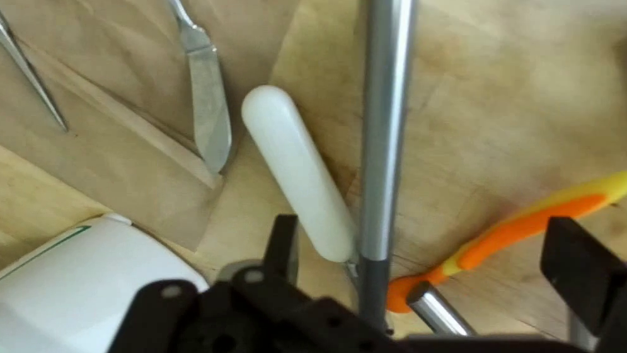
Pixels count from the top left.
In this image, the depth of the white handle at (x=296, y=168) is roughly 25.4 cm.
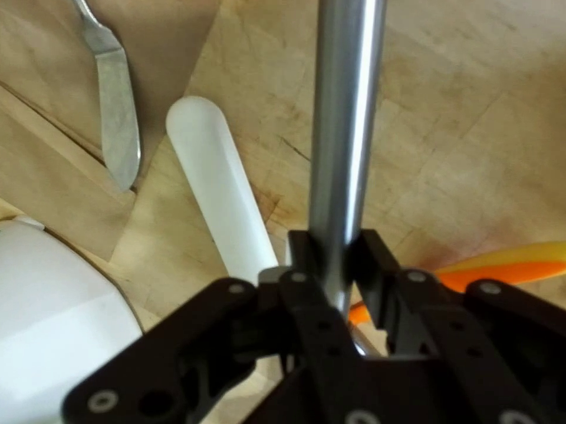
In this image, the depth of the serving spoon at (x=343, y=141) is roughly 14.0 cm.
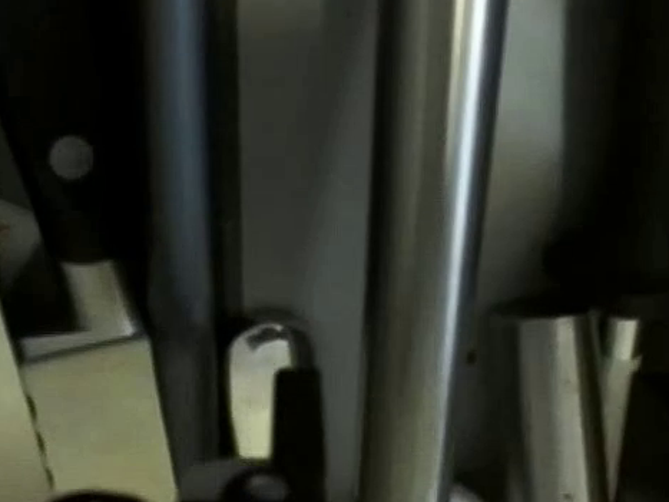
In this image, the depth of the narrower knife at (x=96, y=403) is roughly 19.3 cm.
